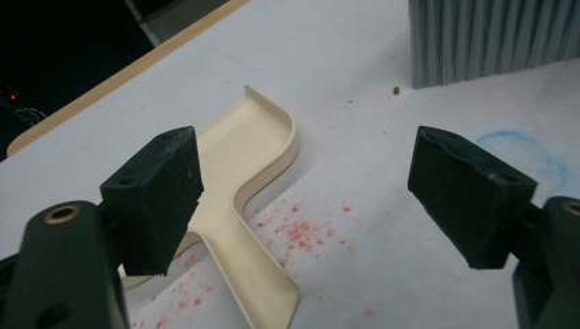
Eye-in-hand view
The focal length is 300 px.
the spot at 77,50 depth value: 55.3in.
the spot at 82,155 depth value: 11.7in.
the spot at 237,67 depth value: 12.6in.
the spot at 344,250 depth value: 6.5in.
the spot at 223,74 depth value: 12.6in.
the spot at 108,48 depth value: 57.5in.
